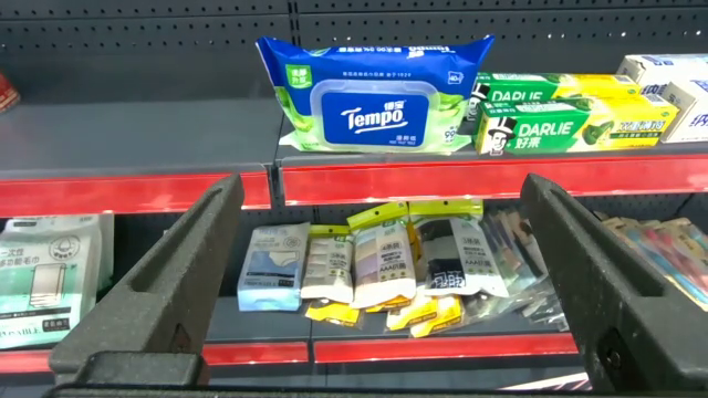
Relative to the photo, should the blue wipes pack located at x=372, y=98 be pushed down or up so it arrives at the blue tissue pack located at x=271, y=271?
down
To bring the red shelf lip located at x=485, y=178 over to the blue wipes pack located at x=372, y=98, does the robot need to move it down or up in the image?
up
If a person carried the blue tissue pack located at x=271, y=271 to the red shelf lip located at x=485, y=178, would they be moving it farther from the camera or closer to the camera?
closer
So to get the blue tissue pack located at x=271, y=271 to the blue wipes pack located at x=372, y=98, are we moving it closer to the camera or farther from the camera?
closer
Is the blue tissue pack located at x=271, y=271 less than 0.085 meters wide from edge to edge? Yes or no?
no
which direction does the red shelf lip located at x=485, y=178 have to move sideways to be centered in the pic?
left
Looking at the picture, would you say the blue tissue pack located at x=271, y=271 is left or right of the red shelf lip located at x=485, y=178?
left
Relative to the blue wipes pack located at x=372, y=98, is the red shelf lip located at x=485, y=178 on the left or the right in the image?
right
